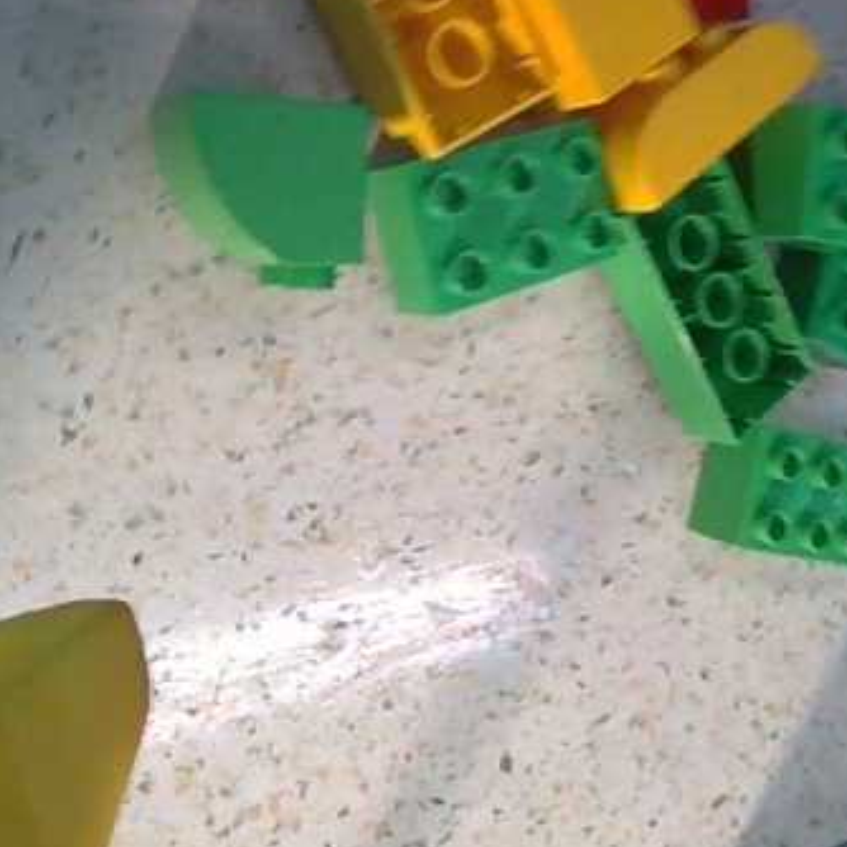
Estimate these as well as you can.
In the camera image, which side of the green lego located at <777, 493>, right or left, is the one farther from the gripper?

Right

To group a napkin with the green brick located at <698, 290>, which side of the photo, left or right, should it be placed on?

Right

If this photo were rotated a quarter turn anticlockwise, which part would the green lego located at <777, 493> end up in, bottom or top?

Top

